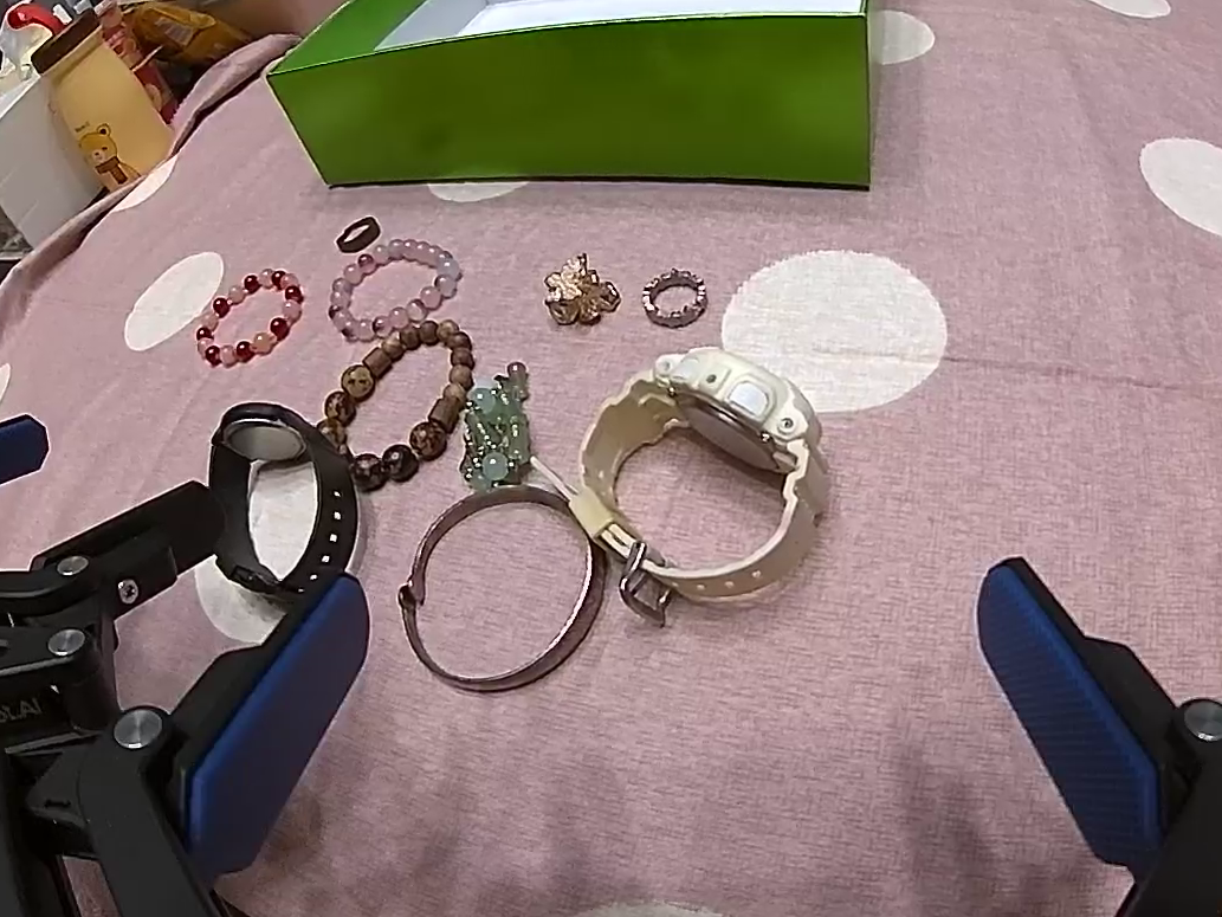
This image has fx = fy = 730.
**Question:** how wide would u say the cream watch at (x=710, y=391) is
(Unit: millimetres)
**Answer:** 63 mm wide.

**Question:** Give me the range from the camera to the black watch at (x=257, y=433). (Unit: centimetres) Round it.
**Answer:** About 22 cm.

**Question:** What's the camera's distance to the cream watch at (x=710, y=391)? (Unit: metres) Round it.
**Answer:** 0.18 m, roughly.

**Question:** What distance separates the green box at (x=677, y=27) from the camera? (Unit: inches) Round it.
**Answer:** 9 in from the camera.

